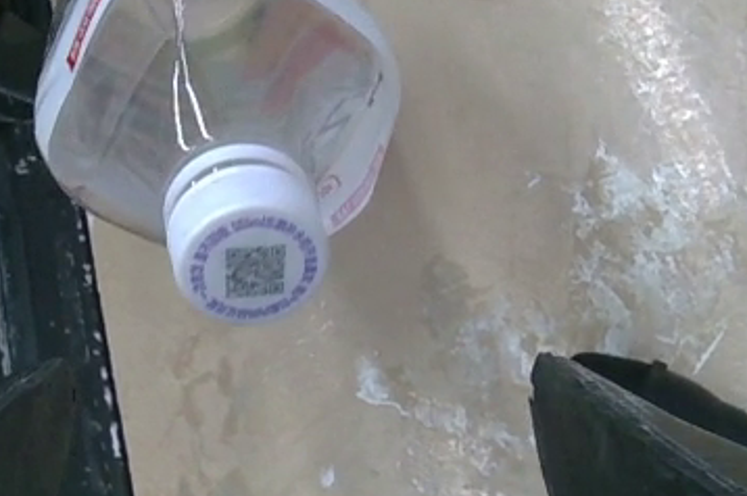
If the image is read out row by row starting from the top, is the white cap @ (245, 234) reached before the bottle @ (218, 98)?
[1] no
[2] yes
Answer: 1
If the hand sits mid-frame, which side of it, right or left, has less room to spare because of the white cap @ (245, 234)?
[1] left
[2] right
Answer: 1
If you were aiming the camera, would you swing it left or right to put the bottle @ (218, 98) dead centre?
[1] right
[2] left
Answer: 2
